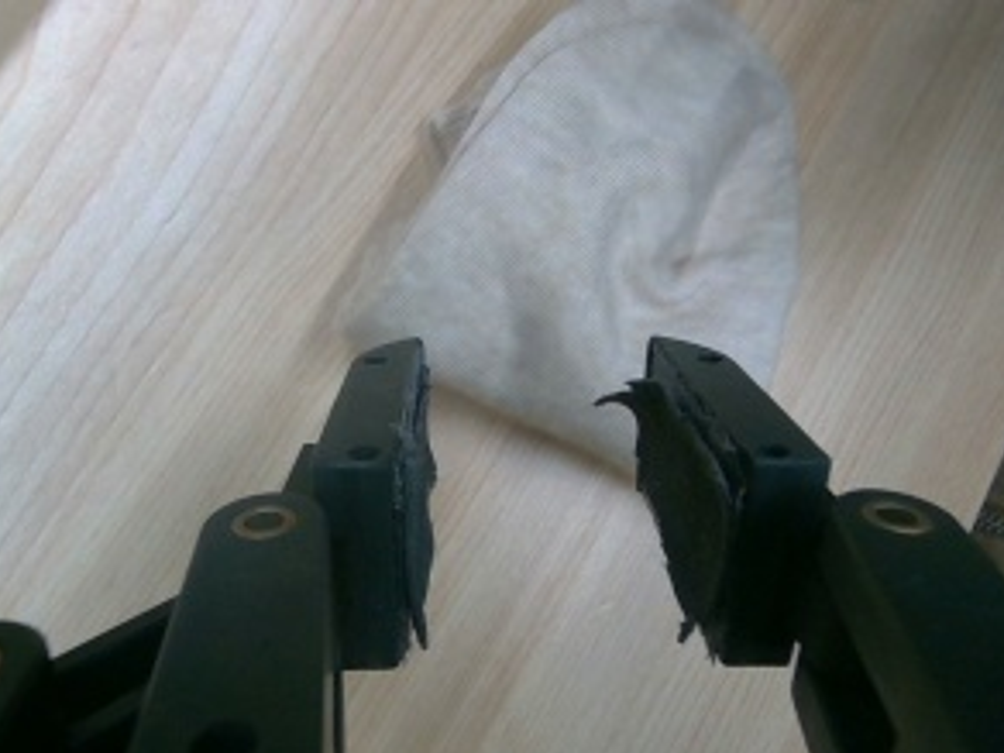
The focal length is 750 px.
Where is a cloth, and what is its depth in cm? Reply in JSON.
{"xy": [599, 235], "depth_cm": 14.6}
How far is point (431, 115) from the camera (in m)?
0.166
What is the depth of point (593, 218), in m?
0.146
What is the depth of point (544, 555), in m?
0.160
